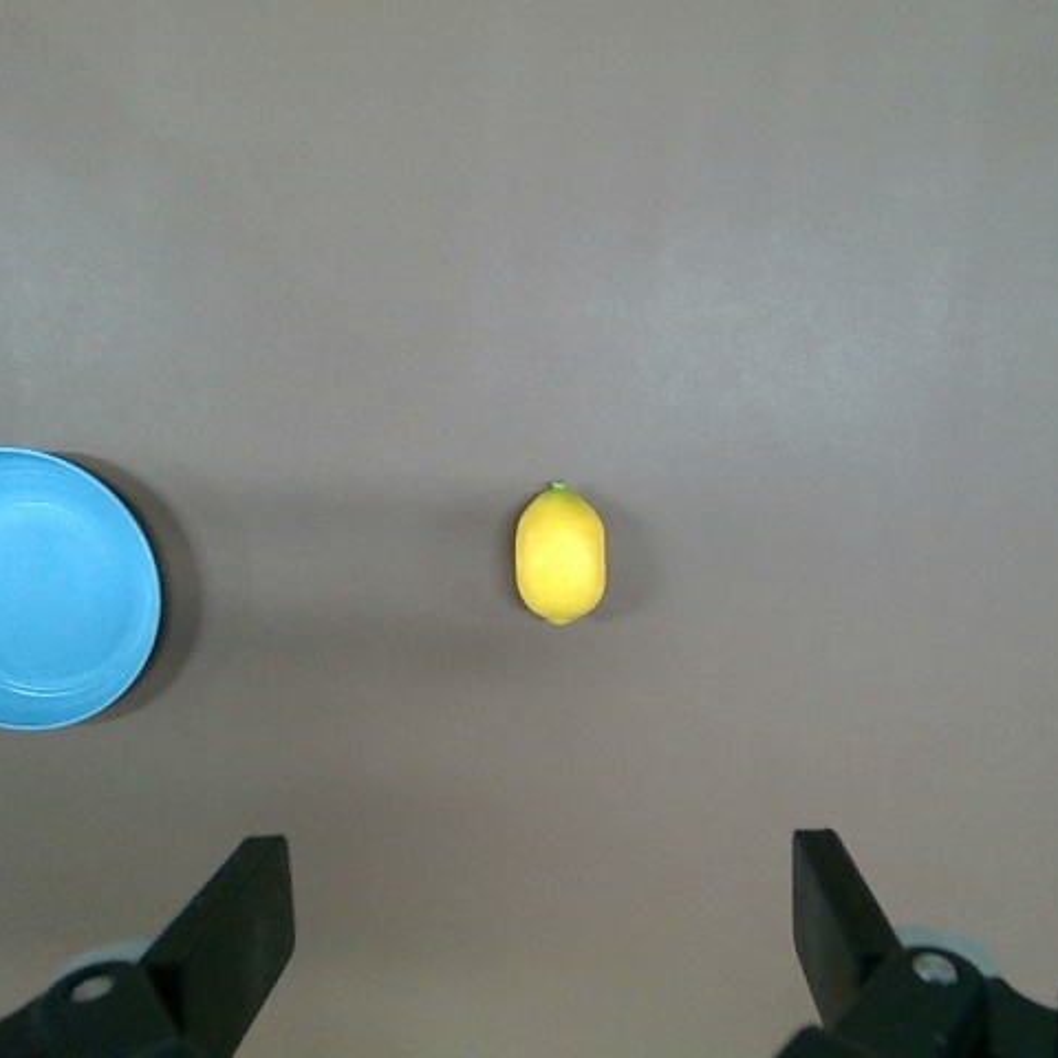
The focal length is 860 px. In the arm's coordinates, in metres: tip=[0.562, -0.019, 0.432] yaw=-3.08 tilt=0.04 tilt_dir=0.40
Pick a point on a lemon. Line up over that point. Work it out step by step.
Lemon: pixel (558, 527)
Spot straight below the gripper: (597, 552)
Offset right in the image ≈ -0.024 m
Offset up in the image ≈ 0.016 m
Image right, in the arm's axes = (cos(yaw), sin(yaw)) = (cos(-3.08), sin(-3.08)) = (-0.998, -0.062)
Image up, in the arm's axes = (-sin(yaw), cos(yaw)) = (0.062, -0.998)
Move = offset right * image right + offset up * image up = -0.024 * (-0.998, -0.062) + 0.016 * (0.062, -0.998) = (0.025, -0.014) m
New position = tip + move = (0.562, -0.019) + (0.025, -0.014) = (0.587, -0.033) m
Distance to move = sqrt(0.025^2 + (-0.014)^2) = 0.029 m
Already lined up (within 0.02 m)? 0.029 >= 0.02, so no
